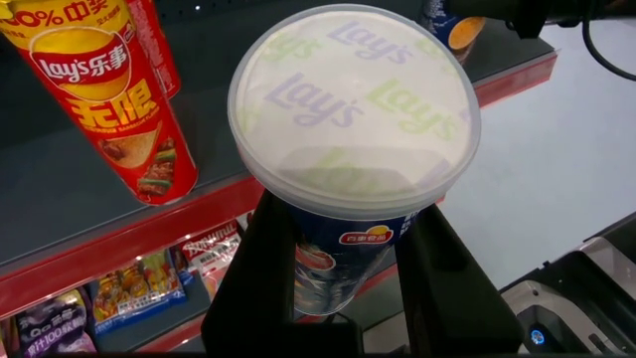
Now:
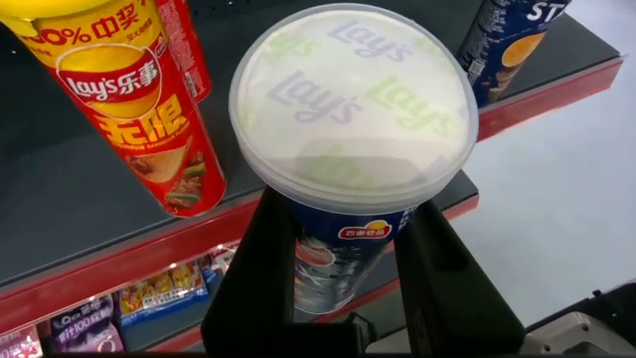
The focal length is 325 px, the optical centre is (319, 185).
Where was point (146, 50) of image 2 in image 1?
[115, 34]
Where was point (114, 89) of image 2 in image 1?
[86, 71]
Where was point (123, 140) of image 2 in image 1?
[95, 123]
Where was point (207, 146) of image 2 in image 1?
[177, 133]
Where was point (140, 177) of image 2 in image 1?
[112, 163]
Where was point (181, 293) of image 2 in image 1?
[157, 297]
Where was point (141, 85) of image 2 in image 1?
[112, 67]
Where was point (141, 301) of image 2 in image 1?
[116, 307]
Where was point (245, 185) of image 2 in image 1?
[215, 174]
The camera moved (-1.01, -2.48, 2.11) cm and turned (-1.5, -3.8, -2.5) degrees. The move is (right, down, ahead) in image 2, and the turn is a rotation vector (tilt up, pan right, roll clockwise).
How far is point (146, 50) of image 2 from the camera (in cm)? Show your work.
Match in image 1: (115, 34)
Lens distortion: small
With the camera's turn undone = (115, 34) rotated by (1.5, 3.8, 2.5) degrees = (148, 21)
Parallax in y = 21 - 50 = -29 px
Pixels from centre = 21 - 185 = -164 px
Depth = (focal length * move down - pixels from centre * move ahead) / parallax = (325 * (-2.48) - (-164) * 2.11) / (-29) = (-806 - (-346.04)) / (-29) = -459.96 / (-29) = 15.9 cm
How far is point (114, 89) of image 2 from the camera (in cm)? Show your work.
Match in image 1: (86, 71)
Lens distortion: small
With the camera's turn undone = (86, 71) rotated by (1.5, 3.8, 2.5) degrees = (120, 57)
Parallax in y = 57 - 89 = -32 px
Pixels from centre = 57 - 185 = -128 px
Depth = (focal length * move down - pixels from centre * move ahead) / parallax = (325 * (-2.48) - (-128) * 2.11) / (-32) = (-806 - (-270.08)) / (-32) = -535.92 / (-32) = 16.7 cm
